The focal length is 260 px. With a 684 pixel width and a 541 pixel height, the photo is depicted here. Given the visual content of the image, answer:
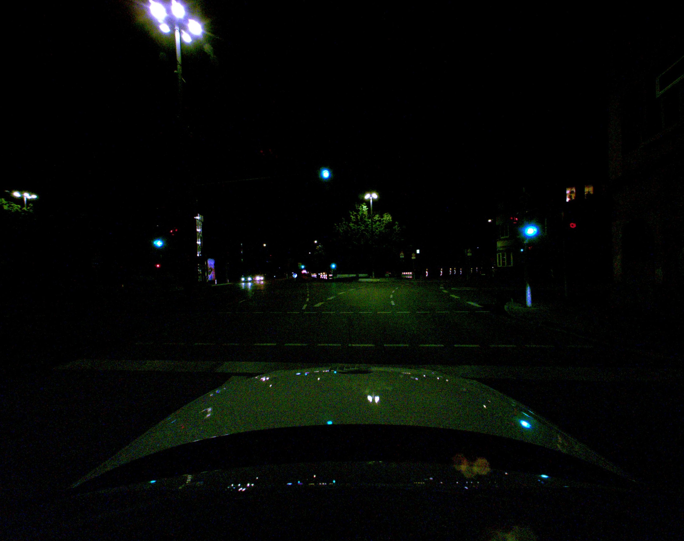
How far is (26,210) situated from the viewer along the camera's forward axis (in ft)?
97.3

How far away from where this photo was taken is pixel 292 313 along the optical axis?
31.2 ft

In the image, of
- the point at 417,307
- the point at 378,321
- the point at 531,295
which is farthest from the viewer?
the point at 531,295

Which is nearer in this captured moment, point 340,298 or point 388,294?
point 340,298

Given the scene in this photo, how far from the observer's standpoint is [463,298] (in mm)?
12670

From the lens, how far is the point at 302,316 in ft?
29.5

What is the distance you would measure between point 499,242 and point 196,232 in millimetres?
69353

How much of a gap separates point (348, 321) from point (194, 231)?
71098mm

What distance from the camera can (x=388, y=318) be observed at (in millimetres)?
8148

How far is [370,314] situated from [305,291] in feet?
38.6

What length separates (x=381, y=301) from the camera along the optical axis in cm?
1242

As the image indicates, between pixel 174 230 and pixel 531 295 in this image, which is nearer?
pixel 531 295

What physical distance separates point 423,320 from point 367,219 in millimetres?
34292

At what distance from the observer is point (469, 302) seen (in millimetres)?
11320

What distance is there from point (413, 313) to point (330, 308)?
340cm

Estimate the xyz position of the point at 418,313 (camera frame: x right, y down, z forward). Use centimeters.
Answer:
(251, 152, 892)

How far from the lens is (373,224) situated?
46175 millimetres

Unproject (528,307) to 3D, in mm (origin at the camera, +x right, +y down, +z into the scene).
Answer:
(6412, 1358, 9049)

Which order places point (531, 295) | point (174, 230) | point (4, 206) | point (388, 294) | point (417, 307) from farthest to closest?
1. point (174, 230)
2. point (4, 206)
3. point (388, 294)
4. point (531, 295)
5. point (417, 307)

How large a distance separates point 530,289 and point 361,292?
1052 centimetres

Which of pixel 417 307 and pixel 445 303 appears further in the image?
pixel 445 303

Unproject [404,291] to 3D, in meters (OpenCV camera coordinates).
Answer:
(3.98, 1.51, 17.64)

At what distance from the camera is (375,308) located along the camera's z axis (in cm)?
1032
